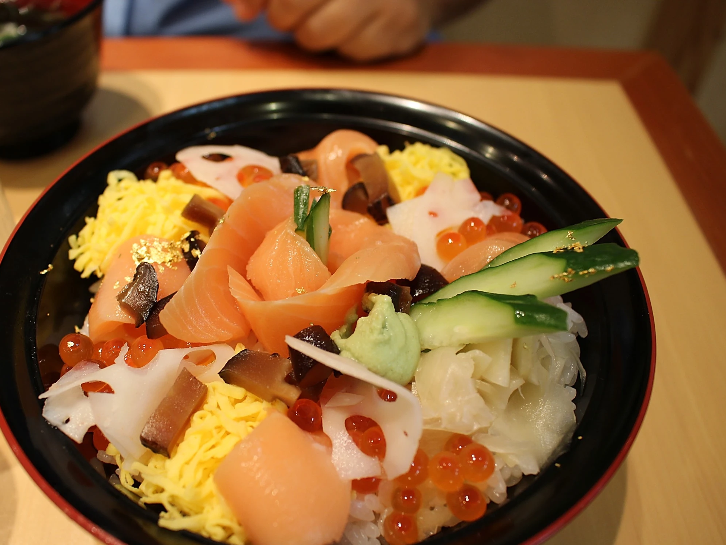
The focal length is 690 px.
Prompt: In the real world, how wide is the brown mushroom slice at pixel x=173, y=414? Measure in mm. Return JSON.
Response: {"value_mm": 10}

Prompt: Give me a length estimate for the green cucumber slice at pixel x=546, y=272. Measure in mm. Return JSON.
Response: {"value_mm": 58}

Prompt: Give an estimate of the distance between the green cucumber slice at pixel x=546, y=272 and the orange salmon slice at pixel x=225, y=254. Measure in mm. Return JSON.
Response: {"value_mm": 95}

